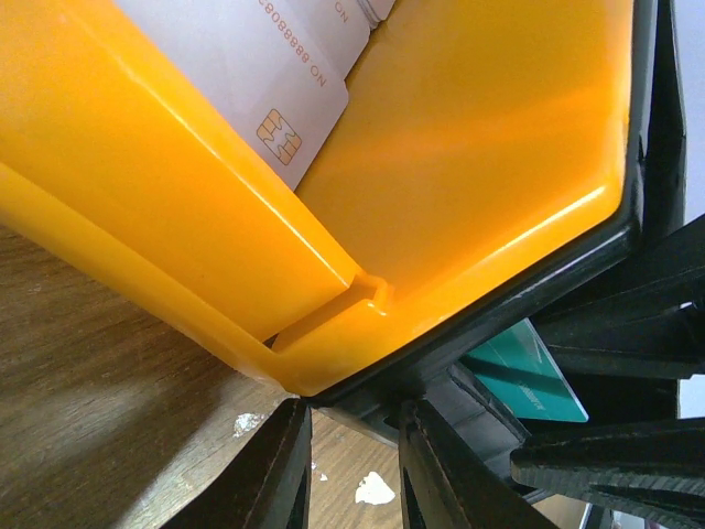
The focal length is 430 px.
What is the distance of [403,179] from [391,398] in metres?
0.043

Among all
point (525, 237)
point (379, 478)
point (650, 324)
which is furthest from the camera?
point (379, 478)

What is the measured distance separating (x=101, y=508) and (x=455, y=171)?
9.3cm

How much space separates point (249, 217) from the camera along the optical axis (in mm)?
58

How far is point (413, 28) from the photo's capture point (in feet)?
0.385

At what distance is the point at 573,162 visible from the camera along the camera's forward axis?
67mm

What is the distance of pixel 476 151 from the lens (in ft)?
0.259

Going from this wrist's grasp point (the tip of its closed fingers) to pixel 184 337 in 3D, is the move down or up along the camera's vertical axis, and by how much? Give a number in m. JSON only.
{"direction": "up", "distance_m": 0.019}

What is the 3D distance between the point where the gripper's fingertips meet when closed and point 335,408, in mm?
15

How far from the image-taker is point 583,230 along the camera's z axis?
0.070 metres

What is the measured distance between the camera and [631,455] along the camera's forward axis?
0.084 meters

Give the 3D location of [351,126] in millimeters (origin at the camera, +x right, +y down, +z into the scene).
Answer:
(0, -36, 110)

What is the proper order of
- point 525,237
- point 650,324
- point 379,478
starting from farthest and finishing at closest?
1. point 379,478
2. point 650,324
3. point 525,237

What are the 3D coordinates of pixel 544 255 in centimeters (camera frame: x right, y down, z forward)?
(3.2, -0.2, 7.1)

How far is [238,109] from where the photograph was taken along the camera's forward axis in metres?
0.094

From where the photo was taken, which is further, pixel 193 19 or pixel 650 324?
pixel 650 324

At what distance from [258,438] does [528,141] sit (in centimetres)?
6.9

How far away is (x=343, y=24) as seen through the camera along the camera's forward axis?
0.123 metres

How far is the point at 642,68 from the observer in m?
0.081

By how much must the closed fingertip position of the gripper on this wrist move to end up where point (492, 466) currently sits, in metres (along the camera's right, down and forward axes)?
(0.040, 0.022, 0.028)

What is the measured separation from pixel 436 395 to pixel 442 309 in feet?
0.094

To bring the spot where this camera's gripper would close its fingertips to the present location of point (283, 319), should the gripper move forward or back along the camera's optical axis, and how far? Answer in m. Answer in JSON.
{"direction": "back", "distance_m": 0.025}

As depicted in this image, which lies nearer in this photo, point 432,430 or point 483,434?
point 432,430

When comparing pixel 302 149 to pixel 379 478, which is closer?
pixel 302 149

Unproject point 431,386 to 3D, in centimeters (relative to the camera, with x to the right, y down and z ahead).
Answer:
(1.7, 2.4, 8.9)

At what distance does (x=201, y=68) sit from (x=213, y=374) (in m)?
0.067

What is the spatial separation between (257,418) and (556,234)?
8.3 cm
